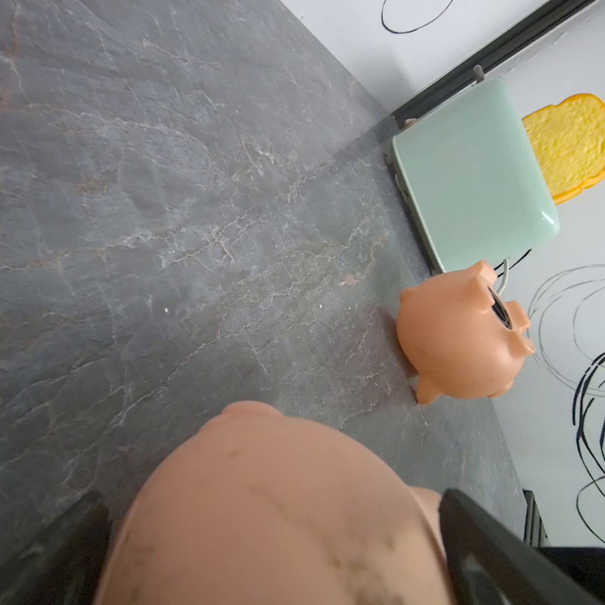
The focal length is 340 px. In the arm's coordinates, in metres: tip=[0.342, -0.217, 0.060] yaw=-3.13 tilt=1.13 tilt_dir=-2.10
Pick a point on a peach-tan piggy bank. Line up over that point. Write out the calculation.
Peach-tan piggy bank: pixel (467, 347)
Where the gripper would land: (271, 497)
Gap right in the picture ≈ 0.245 m
Gap up in the picture ≈ 0.095 m
Picture right, in the arm's axes = (cos(yaw), sin(yaw)) = (cos(-3.13), sin(-3.13)) = (-1.000, -0.012)
Picture up, in the arm's axes = (-sin(yaw), cos(yaw)) = (0.012, -1.000)
Move = gap right × picture right + gap up × picture up = 0.245 × (-1.000, -0.012) + 0.095 × (0.012, -1.000) = (-0.244, -0.098) m
New position = tip + move = (0.342, -0.217) + (-0.244, -0.098) = (0.098, -0.315) m
Distance to move = √((-0.244)² + (-0.098)²) = 0.263 m
Lined up to begin with (within 0.02 m)? 0.263 ≥ 0.02, so no
